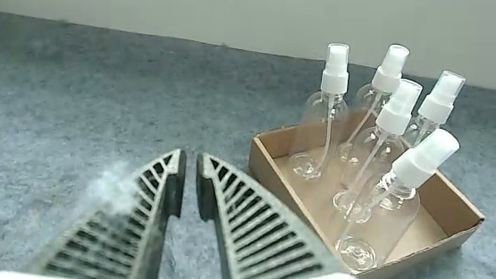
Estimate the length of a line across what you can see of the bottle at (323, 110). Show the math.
Actual size: about 3.9 cm
Opposite edges: (306, 104), (347, 120)
Apparent size = sqrt((347 - 306)^2 + (120 - 104)^2) = 44 px
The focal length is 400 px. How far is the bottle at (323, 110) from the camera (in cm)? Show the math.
Distance from the camera = focal length * actual size / apparent size = 400 * 3.9 / 44 = 35.5 cm
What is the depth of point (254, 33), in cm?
58.6
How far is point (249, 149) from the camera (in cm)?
43.5
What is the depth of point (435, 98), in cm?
33.0
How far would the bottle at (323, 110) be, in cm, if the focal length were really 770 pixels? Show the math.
Distance from the camera = focal length * actual size / apparent size = 770 * 3.9 / 44 = 68.2 cm
